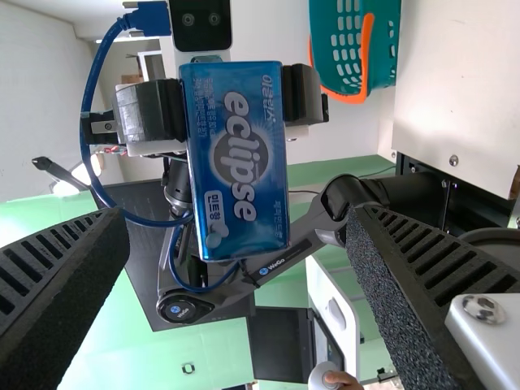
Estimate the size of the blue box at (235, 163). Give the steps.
Physical span ≈ 7.7 cm
Endpoints: (230, 62), (240, 258)
Span in the image = √((240 - 230)² + (258 - 62)²) = 196 px
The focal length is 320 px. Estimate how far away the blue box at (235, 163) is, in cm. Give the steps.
Distance = focal length × physical span / span in the image = 320 × 7.7 / 196 = 12.6 cm
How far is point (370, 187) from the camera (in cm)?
45.4
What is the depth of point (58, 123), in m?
3.47
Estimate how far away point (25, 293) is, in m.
0.07
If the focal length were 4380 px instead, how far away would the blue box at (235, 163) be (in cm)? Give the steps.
Distance = focal length × physical span / span in the image = 4380 × 7.7 / 196 = 172.1 cm
